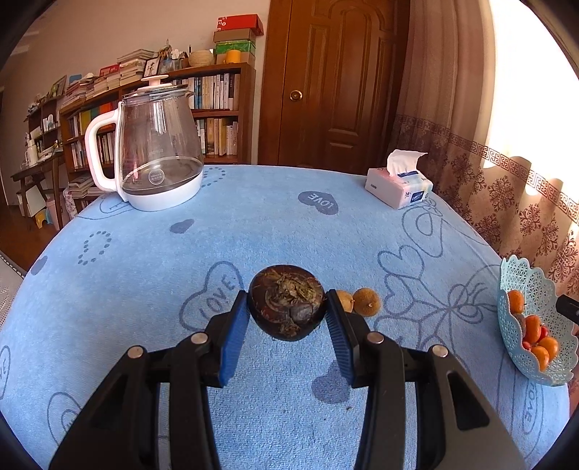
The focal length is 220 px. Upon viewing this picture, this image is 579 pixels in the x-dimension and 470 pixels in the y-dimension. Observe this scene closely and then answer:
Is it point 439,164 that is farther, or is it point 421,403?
point 439,164

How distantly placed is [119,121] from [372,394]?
39.0cm

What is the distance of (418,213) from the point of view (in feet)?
1.19

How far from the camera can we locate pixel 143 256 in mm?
215

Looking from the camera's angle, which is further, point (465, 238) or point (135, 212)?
point (465, 238)

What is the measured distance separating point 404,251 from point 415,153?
23.9 centimetres

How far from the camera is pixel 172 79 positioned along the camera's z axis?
34.69 inches

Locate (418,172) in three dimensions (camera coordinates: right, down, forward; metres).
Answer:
(0.277, -0.139, 0.396)

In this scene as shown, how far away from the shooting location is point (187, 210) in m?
0.30

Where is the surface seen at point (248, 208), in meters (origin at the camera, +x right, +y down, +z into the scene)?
(-0.056, -0.044, 0.317)

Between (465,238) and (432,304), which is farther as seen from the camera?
(465,238)

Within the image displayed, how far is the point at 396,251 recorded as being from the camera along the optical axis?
0.27 m

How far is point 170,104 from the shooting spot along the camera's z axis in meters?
0.25

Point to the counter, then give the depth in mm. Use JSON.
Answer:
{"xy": [145, 224], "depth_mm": 261}

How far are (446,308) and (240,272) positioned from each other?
231 millimetres

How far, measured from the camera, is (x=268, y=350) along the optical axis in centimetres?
15.8

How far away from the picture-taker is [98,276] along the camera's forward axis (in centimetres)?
17.6

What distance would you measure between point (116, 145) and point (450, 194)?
120.0 centimetres
